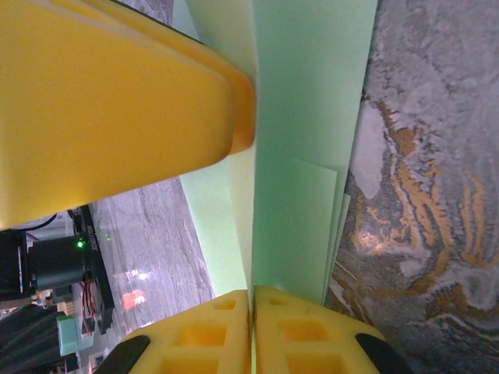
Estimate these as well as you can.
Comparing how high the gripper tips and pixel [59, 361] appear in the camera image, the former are higher.
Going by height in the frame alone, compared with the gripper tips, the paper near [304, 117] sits higher.
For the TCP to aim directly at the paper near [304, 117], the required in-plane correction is 0.013 m right and 0.055 m up.
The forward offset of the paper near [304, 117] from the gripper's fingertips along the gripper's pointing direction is 0.009 m.
